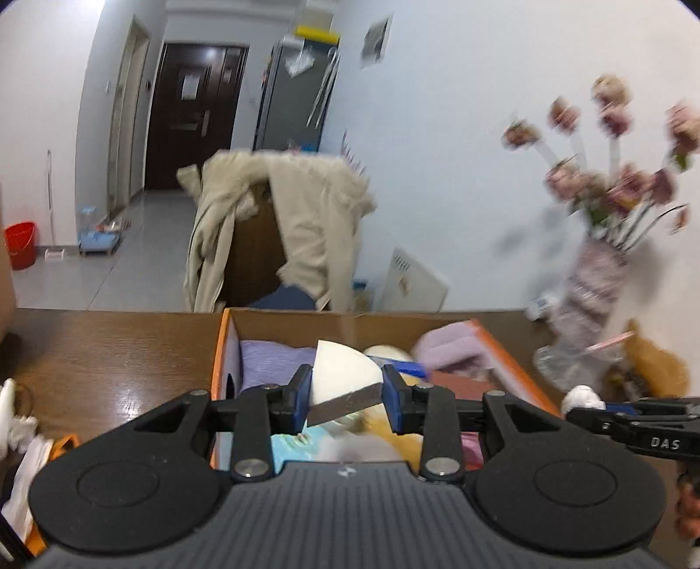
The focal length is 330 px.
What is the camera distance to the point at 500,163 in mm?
915

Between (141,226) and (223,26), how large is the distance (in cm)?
284.4

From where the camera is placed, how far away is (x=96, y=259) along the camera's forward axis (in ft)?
6.317

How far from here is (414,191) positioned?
1377mm

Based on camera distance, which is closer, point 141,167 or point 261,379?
point 261,379

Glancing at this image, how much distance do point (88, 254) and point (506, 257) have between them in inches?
108.23

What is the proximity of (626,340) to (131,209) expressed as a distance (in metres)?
4.074

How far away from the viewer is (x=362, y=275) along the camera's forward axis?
1845 mm

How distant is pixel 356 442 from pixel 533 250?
0.811 metres

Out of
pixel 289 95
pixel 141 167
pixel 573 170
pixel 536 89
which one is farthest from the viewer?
pixel 141 167

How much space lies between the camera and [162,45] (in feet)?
9.121

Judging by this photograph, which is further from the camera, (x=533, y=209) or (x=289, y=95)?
(x=289, y=95)

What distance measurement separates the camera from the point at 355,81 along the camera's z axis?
1.969m

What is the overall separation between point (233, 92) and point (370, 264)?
3428 mm

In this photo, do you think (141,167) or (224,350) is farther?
(141,167)

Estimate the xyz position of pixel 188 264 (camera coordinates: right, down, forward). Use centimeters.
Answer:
(-47.1, -8.3, 88.0)

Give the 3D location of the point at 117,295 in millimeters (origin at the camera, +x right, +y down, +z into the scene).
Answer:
(-1413, 20, 1634)

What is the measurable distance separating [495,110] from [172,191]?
4.164 metres

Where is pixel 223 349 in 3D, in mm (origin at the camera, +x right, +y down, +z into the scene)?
(-117, 53, 285)

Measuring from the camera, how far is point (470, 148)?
3.406 feet

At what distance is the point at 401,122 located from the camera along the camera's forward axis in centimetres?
145.4

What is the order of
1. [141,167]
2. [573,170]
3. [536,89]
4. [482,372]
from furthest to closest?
[141,167]
[536,89]
[573,170]
[482,372]

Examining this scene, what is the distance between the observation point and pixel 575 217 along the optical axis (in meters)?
0.677
